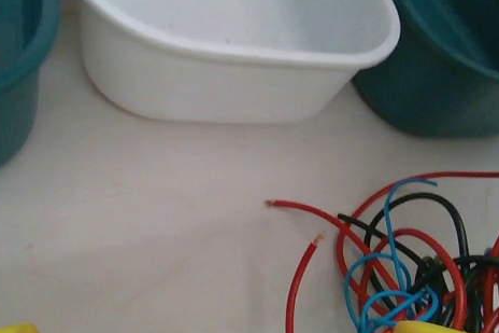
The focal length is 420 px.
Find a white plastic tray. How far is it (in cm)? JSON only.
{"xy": [212, 25], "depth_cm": 26.6}
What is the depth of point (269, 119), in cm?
22.4
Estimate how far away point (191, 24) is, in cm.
26.0
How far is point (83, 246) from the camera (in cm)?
17.4
